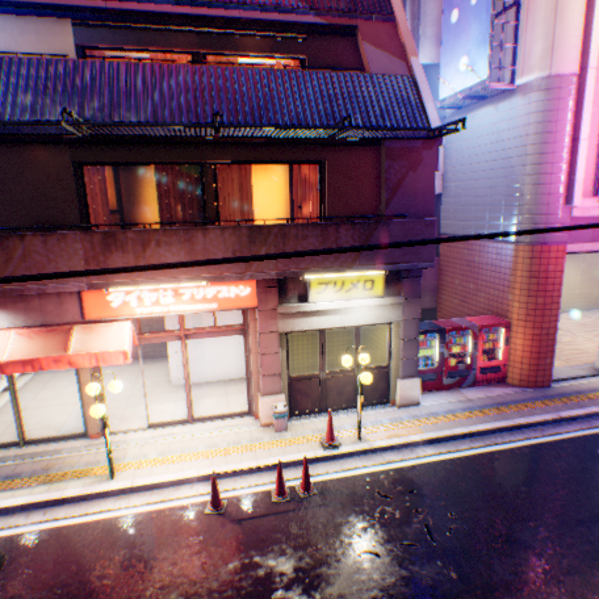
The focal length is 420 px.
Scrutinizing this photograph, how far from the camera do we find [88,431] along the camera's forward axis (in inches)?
434

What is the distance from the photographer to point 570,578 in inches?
265

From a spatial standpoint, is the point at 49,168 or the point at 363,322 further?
the point at 363,322

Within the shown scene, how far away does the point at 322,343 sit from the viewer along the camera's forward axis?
1148 centimetres

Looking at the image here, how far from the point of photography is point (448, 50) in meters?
13.8

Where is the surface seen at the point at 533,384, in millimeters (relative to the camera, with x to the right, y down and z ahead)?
(7387, 2671, 13112)

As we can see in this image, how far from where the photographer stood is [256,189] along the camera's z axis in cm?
1110

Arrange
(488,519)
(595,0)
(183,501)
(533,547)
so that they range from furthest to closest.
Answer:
(595,0) → (183,501) → (488,519) → (533,547)

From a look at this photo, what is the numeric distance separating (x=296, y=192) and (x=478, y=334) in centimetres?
713

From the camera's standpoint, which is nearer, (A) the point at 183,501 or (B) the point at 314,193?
(A) the point at 183,501

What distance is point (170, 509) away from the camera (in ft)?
28.4

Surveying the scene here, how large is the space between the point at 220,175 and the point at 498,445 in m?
9.74

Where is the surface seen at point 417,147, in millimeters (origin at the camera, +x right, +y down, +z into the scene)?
(2782, -3577, 9910)

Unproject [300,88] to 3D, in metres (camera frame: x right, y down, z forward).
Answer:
(0.02, -4.82, 9.66)

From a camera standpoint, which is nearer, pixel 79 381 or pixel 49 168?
pixel 49 168

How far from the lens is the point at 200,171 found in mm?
10233

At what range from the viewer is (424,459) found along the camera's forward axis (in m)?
10.0

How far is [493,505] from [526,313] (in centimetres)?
647

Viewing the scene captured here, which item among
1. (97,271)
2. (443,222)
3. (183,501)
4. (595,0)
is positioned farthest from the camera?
(443,222)

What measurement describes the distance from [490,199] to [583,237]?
2916 millimetres

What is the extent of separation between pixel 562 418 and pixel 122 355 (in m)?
11.6

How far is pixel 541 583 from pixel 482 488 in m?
2.35

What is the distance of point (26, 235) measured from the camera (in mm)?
8409
